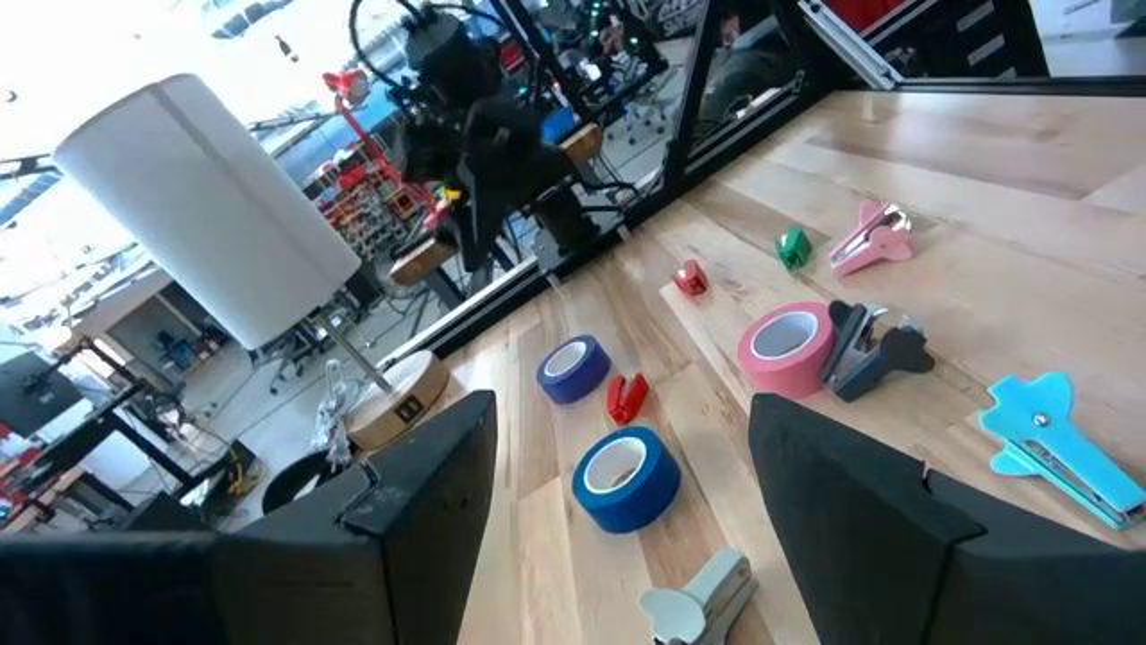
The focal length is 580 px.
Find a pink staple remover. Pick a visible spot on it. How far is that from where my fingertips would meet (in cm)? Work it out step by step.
Where the fingertips would meet: pixel (631, 430), depth ~ 11.0 cm
Pink staple remover: pixel (878, 242), depth ~ 38.1 cm
Ahead = object depth - fingertip depth = 38.1 - 11.0 = 27.1 cm
Right of the fingertips ~ 18.9 cm
Down from the fingertips ~ -7.6 cm
Total distance = sqrt(ahead**2 + right**2 + down**2) = sqrt(27.1**2 + 18.9**2 + (-7.6)**2) = 33.9 cm
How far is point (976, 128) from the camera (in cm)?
45.5
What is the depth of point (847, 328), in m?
0.325
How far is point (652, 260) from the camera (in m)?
0.631
